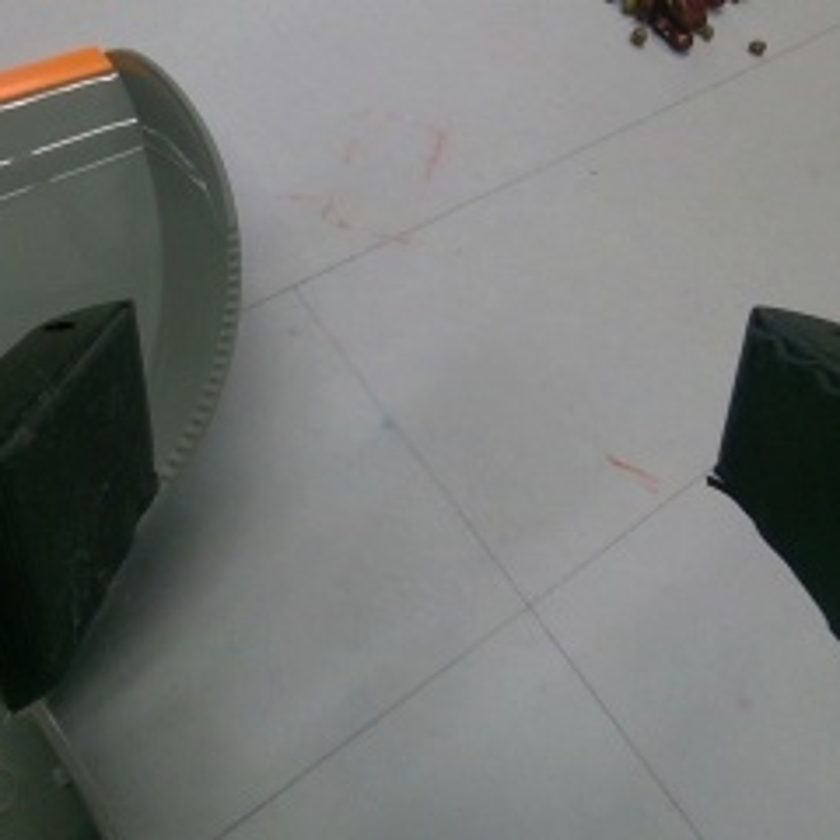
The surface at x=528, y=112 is 0 in above the tabletop.
